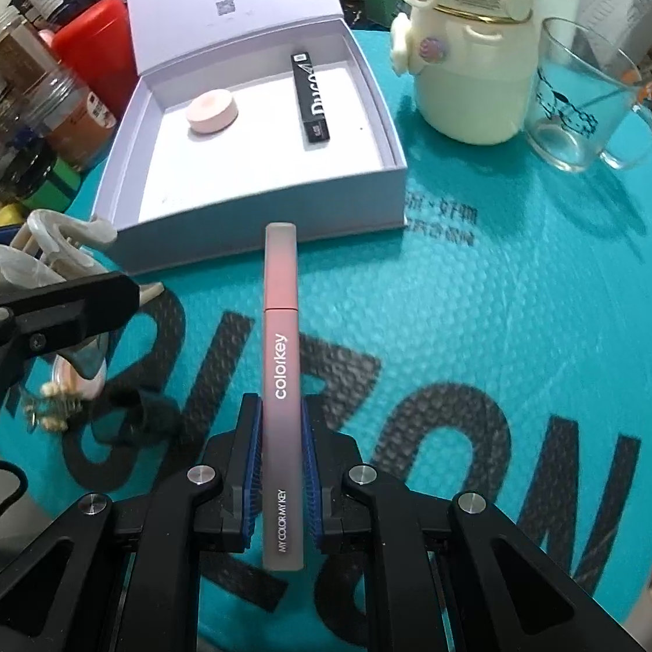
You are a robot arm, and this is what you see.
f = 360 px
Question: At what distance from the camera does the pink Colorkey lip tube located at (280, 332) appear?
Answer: about 12.6 cm

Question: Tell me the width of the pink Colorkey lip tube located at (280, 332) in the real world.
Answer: about 1.3 cm

